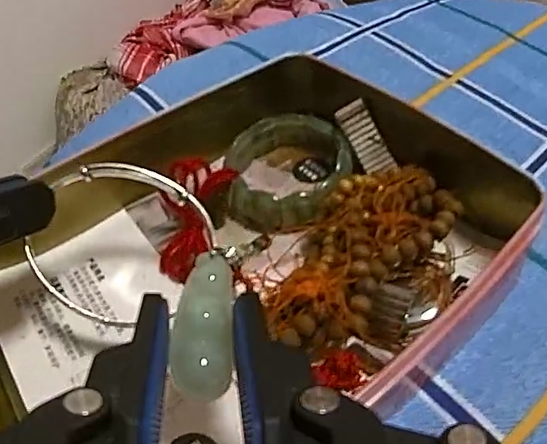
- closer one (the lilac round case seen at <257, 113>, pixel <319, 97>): can't see any lilac round case
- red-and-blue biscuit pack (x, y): not visible
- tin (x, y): <463, 152>
